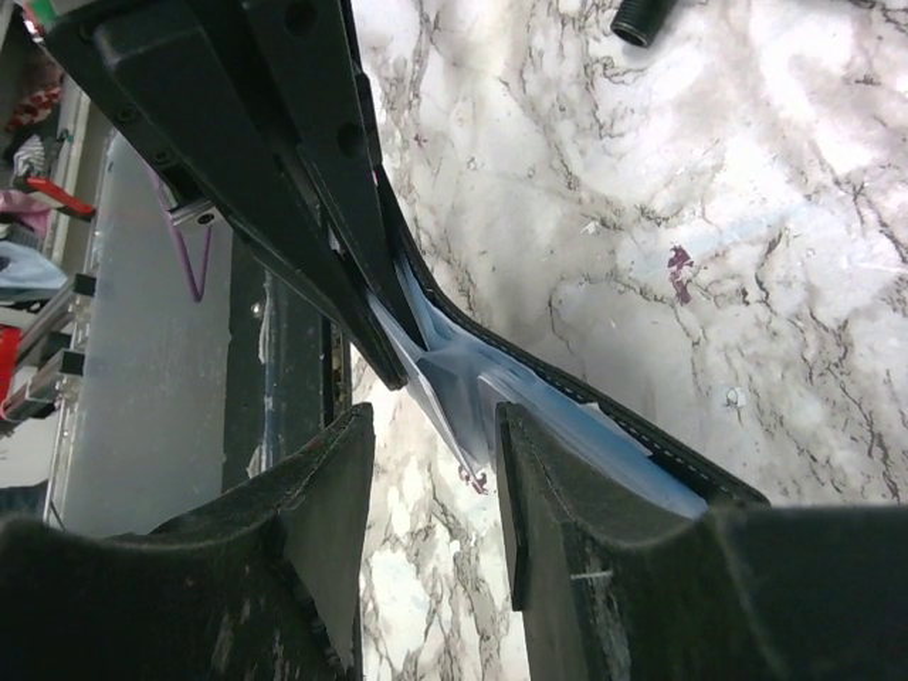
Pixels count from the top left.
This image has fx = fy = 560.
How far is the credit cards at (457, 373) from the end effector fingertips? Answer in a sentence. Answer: The straight-line distance between the gripper tips and the credit cards at (457, 373) is 1.7 cm.
